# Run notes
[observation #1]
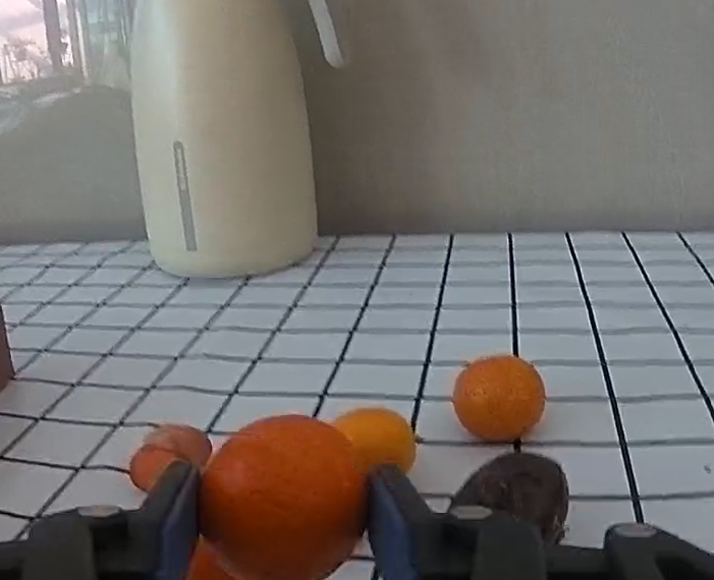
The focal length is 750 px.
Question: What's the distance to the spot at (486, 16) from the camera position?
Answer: Roughly 23.1 inches

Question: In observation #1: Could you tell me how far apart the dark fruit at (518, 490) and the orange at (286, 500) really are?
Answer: Roughly 5.3 inches

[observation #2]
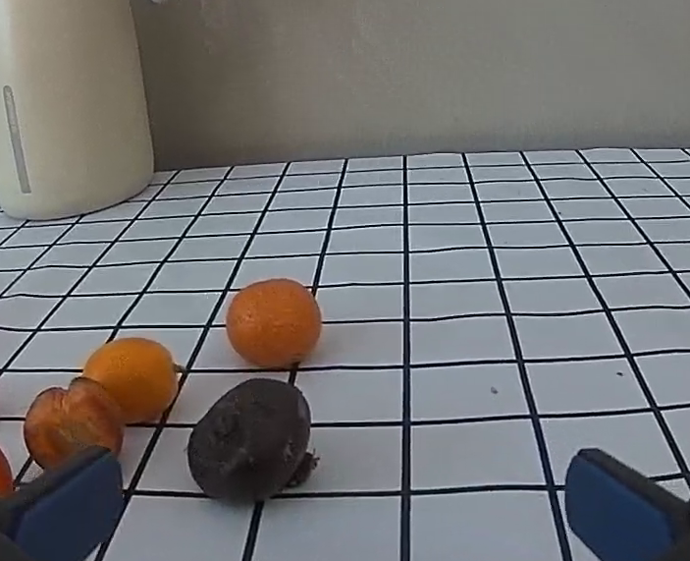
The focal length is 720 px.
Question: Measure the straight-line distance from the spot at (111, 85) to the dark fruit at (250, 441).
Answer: Roughly 14.6 inches

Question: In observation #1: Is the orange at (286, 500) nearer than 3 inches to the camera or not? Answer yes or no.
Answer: No

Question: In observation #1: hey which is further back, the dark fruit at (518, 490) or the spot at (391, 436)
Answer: The spot at (391, 436)

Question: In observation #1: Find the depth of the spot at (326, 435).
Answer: Roughly 5.5 inches

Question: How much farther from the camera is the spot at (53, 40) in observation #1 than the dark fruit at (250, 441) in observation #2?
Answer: 17.4 inches

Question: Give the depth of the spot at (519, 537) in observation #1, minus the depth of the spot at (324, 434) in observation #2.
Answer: -6.8 inches

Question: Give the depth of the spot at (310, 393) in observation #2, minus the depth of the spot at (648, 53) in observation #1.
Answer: -11.0 inches

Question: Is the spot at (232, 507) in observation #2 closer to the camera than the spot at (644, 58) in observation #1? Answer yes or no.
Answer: Yes

